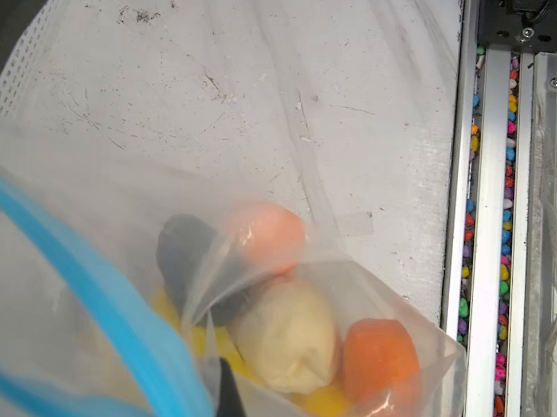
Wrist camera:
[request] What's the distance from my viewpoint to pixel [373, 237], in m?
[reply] about 0.376 m
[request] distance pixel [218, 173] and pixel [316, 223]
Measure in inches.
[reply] about 4.0 in
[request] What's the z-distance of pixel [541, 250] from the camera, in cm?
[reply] about 38.1 cm
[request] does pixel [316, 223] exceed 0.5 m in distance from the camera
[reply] no
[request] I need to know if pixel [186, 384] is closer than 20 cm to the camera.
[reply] yes
